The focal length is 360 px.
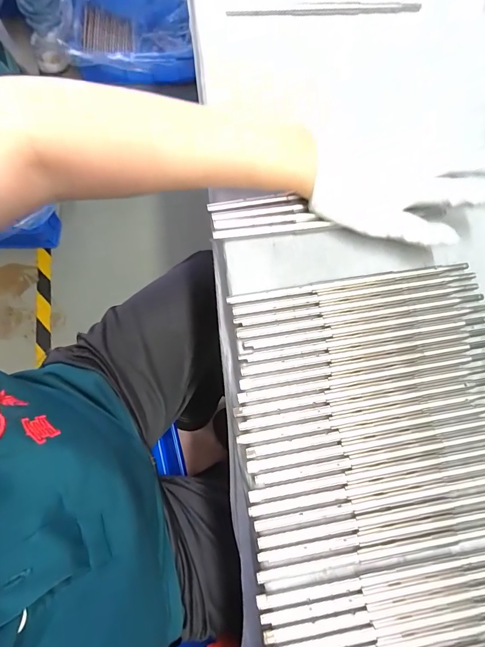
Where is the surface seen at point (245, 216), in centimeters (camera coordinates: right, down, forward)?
(0.3, -9.6, 32.1)

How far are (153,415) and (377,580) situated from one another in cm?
31.4

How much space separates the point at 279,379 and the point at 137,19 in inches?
61.22

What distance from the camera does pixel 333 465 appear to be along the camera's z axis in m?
0.268

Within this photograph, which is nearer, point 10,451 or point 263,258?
point 10,451

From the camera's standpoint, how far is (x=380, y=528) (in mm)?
258

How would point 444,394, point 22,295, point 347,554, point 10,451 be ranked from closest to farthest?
point 10,451 → point 347,554 → point 444,394 → point 22,295

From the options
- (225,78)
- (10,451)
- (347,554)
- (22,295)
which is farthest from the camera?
(22,295)

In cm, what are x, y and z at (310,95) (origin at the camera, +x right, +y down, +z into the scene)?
(9.0, -30.4, 47.9)

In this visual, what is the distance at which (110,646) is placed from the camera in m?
0.180

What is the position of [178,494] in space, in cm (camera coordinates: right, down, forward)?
(-8.3, 22.1, 46.3)

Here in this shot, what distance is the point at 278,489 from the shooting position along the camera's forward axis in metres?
0.263

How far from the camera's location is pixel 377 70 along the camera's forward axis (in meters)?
0.445

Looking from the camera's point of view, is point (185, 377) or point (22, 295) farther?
point (22, 295)

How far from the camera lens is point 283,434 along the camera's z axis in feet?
0.898

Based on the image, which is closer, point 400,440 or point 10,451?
point 10,451

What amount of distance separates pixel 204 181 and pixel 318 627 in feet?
1.065

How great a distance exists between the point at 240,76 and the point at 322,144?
15.3 cm

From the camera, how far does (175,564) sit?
0.398m

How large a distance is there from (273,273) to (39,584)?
249 millimetres

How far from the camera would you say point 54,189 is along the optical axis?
239 mm

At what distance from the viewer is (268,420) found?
276 millimetres

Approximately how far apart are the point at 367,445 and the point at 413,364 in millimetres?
75
